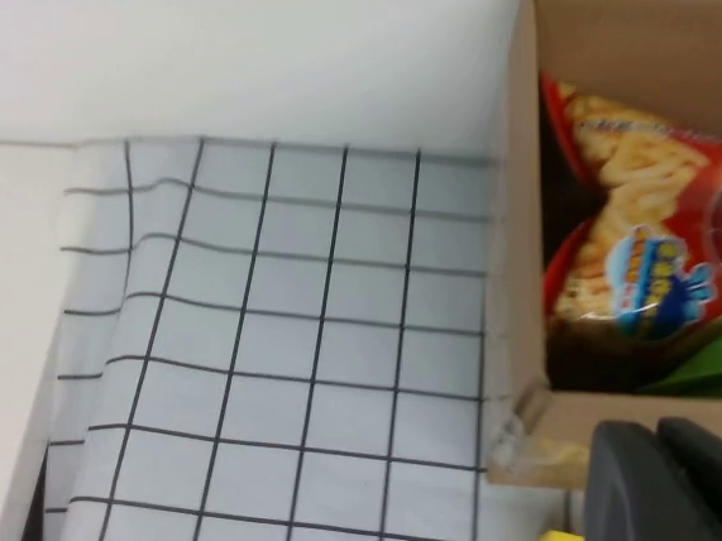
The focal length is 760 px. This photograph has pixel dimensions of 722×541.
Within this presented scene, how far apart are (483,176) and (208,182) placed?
18.6 cm

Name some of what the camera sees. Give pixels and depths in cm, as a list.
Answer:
- red-orange bag [641, 240]: 36.0 cm

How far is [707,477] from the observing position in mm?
93

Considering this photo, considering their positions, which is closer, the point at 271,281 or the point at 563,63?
the point at 563,63

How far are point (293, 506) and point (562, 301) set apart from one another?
0.599 ft

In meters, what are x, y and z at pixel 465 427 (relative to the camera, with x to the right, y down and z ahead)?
(0.060, 0.090, 0.435)

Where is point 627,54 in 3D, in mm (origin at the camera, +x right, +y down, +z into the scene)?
(139, -112, 404)

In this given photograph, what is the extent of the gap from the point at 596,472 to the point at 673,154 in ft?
1.005

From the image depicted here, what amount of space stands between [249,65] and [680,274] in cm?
27.3

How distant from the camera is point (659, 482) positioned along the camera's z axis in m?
0.089

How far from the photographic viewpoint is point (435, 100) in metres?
0.484

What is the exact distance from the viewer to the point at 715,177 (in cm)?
37.4

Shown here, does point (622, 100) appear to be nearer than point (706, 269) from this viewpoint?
No

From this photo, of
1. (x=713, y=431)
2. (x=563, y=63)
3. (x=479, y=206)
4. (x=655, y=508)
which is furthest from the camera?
(x=479, y=206)

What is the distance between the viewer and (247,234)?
1.635 ft

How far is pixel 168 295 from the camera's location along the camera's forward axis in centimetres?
47.5

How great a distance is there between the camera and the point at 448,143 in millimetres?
525

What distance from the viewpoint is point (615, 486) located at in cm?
9.9
